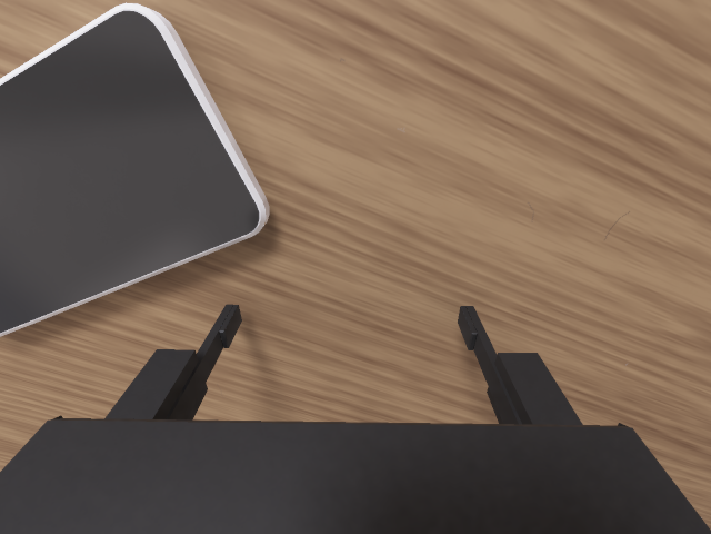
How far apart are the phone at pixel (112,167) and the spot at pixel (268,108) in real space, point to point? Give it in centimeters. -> ~5.8 cm
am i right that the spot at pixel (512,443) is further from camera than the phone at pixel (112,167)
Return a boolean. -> false
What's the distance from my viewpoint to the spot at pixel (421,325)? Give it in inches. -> It's roughly 6.0 in from the lens.
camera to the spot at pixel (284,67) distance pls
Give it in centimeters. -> Looks like 10.7 cm.
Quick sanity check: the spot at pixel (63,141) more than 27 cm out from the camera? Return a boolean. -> false
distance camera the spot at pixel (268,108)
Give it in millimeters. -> Its depth is about 113 mm.
